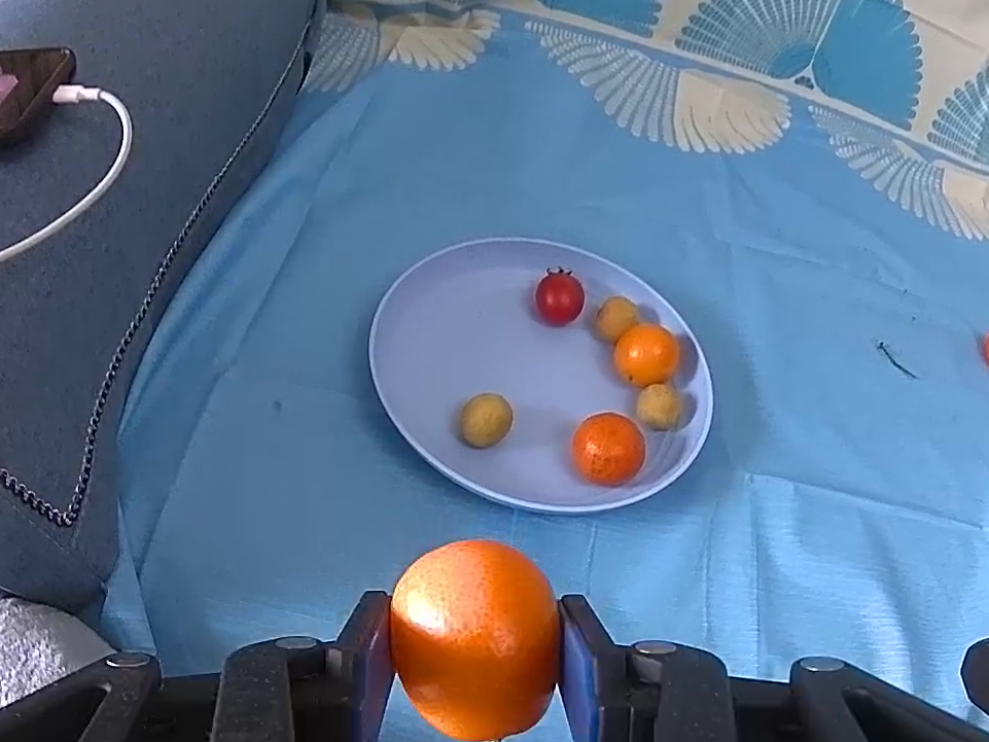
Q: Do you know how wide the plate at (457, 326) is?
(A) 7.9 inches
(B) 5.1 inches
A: A
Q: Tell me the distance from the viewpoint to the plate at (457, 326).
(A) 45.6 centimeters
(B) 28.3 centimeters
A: A
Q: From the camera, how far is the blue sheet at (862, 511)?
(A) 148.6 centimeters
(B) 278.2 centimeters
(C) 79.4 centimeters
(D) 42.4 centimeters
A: D
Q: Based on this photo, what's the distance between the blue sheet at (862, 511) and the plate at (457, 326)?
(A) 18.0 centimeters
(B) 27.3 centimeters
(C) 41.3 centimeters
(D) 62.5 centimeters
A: B
